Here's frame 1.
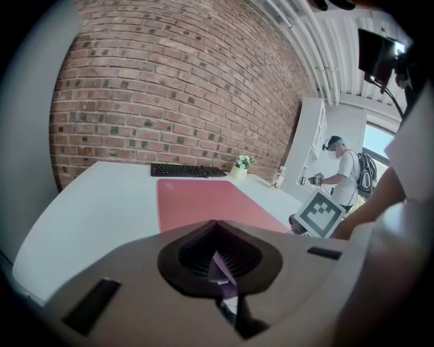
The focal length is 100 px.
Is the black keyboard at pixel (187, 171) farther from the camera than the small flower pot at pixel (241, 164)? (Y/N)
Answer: N.
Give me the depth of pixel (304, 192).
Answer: Maybe 40.1 inches.
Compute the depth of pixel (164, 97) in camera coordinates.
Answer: 16.9 inches from the camera.
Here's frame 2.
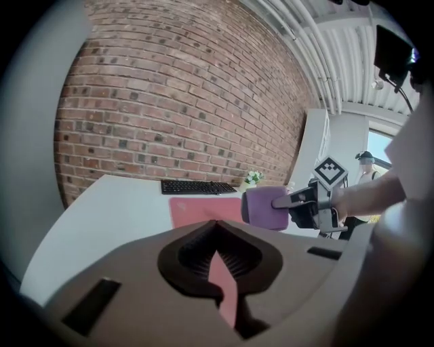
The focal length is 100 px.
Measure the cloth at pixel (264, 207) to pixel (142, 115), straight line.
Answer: 24.6 inches
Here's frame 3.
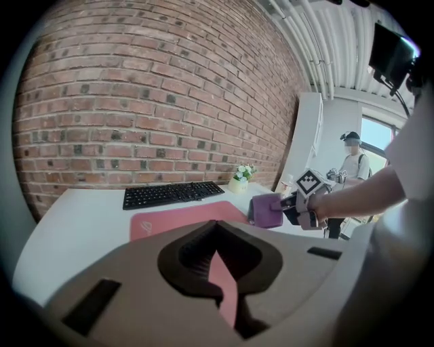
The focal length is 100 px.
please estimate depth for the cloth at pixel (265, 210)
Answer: Close to 13.4 inches.
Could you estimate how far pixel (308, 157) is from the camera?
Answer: That's 36.6 inches.
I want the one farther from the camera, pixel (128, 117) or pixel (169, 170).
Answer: Pixel (169, 170) is the more distant one.
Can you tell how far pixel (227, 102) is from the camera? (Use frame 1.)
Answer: 23.8 inches, roughly.
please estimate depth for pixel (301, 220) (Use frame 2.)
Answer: Roughly 7.6 inches.
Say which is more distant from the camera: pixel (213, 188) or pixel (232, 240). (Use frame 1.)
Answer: Pixel (213, 188) lies farther out.
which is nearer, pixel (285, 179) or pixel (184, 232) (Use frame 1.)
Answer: The nearer one is pixel (184, 232).
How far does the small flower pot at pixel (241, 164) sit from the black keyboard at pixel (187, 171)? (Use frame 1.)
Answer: Approximately 13.6 inches.
